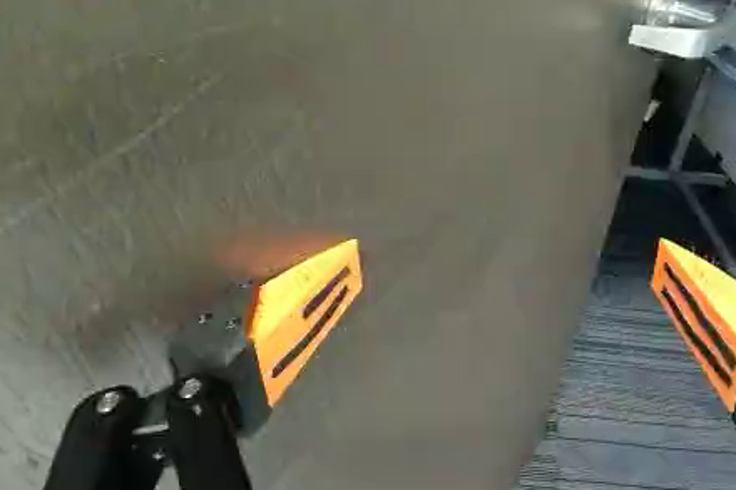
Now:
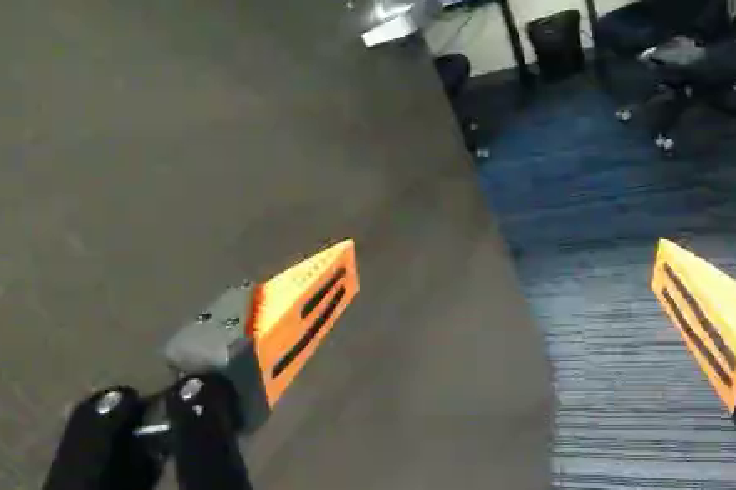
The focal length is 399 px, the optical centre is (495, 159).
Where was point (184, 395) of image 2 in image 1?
on the gripper
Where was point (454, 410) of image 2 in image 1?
hidden
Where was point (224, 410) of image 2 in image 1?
on the gripper
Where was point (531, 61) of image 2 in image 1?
hidden
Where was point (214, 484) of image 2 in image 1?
on the gripper
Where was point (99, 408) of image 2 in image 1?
on the gripper
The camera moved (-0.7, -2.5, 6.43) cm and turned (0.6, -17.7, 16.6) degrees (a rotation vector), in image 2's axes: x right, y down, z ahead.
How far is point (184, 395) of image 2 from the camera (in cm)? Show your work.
In image 1: it moves with the camera, so can't triangulate
Estimated depth ≈ 10.0 cm
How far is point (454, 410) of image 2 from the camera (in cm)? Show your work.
In image 1: hidden, so can't triangulate
Estimated depth ≈ 54.2 cm
